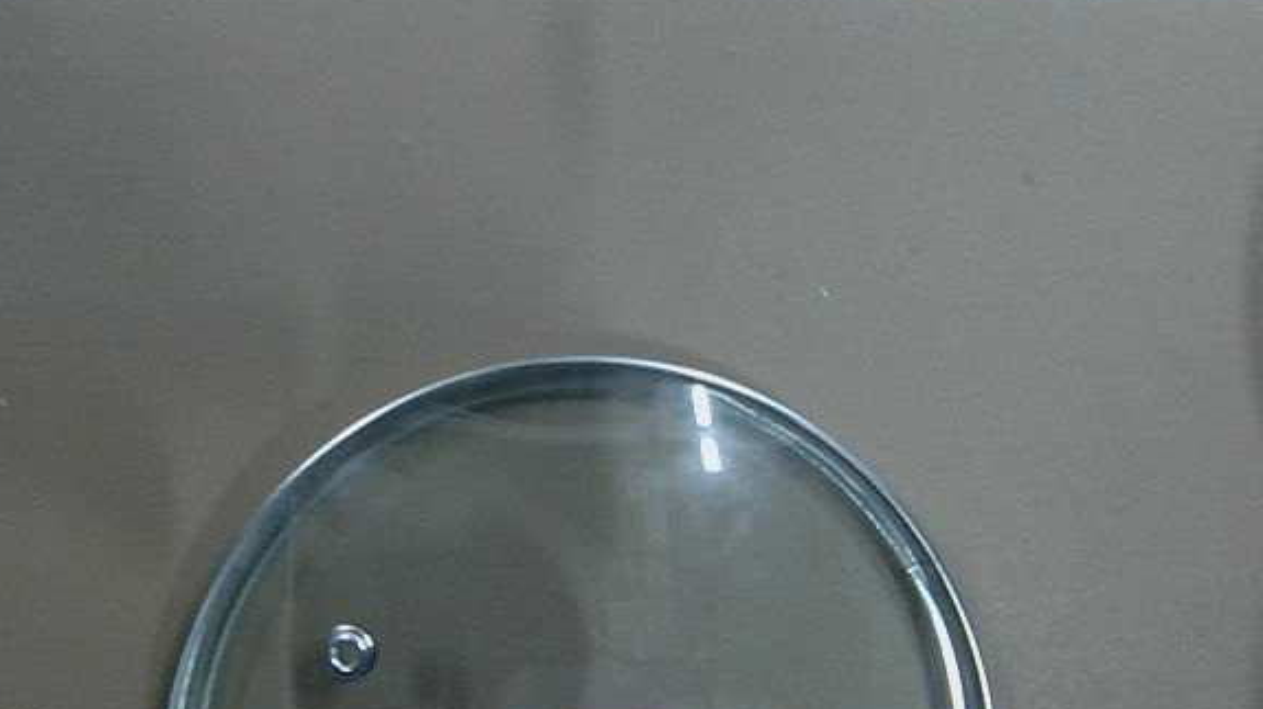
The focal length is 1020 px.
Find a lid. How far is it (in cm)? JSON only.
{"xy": [543, 545], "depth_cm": 22.1}
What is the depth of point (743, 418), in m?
0.222
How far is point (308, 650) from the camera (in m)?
0.218
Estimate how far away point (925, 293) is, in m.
0.225
